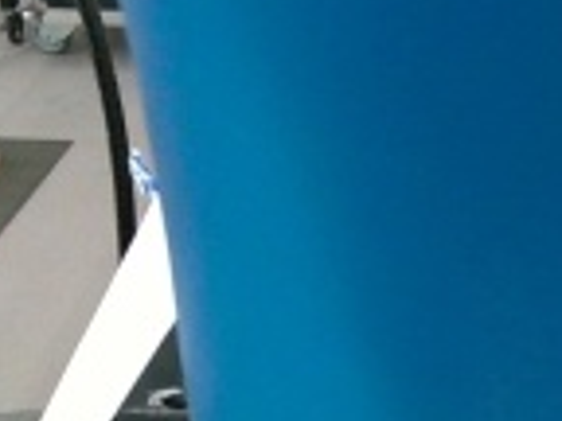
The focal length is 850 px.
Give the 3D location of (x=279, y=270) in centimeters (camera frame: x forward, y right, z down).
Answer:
(5.0, 0.0, 0.4)

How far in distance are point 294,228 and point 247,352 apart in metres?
0.012

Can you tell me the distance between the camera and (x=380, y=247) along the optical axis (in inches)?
1.79

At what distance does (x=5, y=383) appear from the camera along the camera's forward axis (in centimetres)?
122.4

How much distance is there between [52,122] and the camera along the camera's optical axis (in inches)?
73.93

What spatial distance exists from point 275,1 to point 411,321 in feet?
0.060

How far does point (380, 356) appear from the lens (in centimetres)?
4.9

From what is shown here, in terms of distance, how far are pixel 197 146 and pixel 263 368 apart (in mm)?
15

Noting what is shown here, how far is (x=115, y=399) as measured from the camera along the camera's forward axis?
0.795ft

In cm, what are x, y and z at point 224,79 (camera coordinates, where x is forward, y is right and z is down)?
(4.6, -0.3, -0.7)

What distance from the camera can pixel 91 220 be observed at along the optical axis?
1.550 m

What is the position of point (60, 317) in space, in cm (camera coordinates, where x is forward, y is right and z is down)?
(133.1, -32.7, 16.5)

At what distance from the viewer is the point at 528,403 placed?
0.153ft

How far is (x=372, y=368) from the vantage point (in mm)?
49

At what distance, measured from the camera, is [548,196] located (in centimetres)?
4.1

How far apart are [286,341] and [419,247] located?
1.2 centimetres
